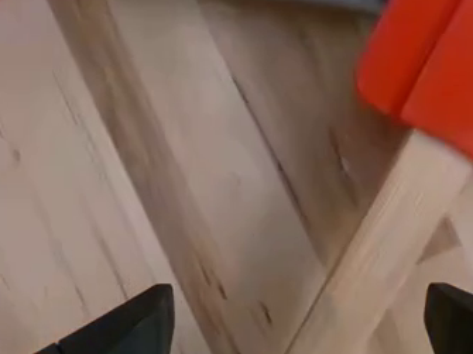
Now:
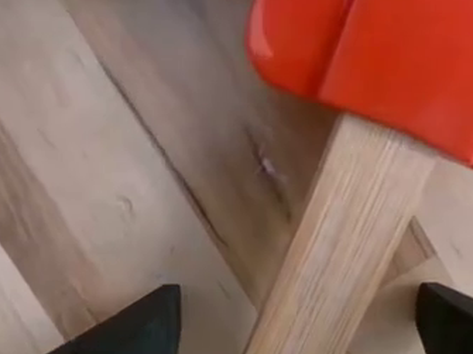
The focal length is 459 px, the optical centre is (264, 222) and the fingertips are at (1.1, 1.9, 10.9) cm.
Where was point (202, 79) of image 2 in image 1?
[304, 102]
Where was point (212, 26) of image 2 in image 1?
[317, 62]
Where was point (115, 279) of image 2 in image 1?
[221, 236]
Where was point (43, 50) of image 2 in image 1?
[191, 65]
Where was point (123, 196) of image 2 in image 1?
[235, 175]
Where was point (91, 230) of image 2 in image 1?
[207, 197]
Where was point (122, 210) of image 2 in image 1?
[233, 185]
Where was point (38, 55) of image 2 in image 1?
[187, 68]
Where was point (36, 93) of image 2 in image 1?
[183, 96]
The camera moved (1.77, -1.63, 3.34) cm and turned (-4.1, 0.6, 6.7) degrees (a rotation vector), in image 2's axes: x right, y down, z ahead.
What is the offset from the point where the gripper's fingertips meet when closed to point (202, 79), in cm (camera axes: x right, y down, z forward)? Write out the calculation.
Match in image 1: (304, 102)
Lens distortion: small
Without the rotation = (304, 102) rotated by (4.1, -0.6, -6.7) degrees = (283, 63)
Shift in x = 283 - 202 = 81 px
Pixels from centre = 283 - 264 = 19 px
Depth = (focal length * move right - pixels from centre * move ahead) / shift = (459 * 1.77 - 19 * 3.34) / 81 = (812.43 - 63.46) / 81 = 748.97 / 81 = 9.2 cm
Right of the camera = (x - centre x) * depth / focal length = (202 - 264) * 9.2 / 459 = -1.2 cm
Down from the camera = (y - centre y) * depth / focal length = (79 - 222) * 9.2 / 459 = -2.9 cm
From the fingertips = (right, down, depth) - fingertips = (-1.2, -2.9, 9.2) - (1.1, 1.9, 10.9) = (-2.3, -4.8, -1.7) cm
Would the fingertips close on that exact spot? no
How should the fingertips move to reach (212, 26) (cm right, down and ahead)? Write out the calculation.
Match in image 1: (317, 62)
Lens distortion: small
Without the rotation = (317, 62) rotated by (4.1, -0.6, -6.7) degrees = (292, 19)
Shift in x = 292 - 212 = 80 px
Pixels from centre = 292 - 264 = 28 px
Depth = (focal length * move right - pixels from centre * move ahead) / shift = (459 * 1.77 - 28 * 3.34) / 80 = (812.43 - 93.52) / 80 = 718.91 / 80 = 9.0 cm
Right of the camera = (x - centre x) * depth / focal length = (212 - 264) * 9.0 / 459 = -1.0 cm
Down from the camera = (y - centre y) * depth / focal length = (26 - 222) * 9.0 / 459 = -3.8 cm
From the fingertips = (right, down, depth) - fingertips = (-1.0, -3.8, 9.0) - (1.1, 1.9, 10.9) = (-2.1, -5.7, -1.9) cm
Would the fingertips close on that exact spot? no
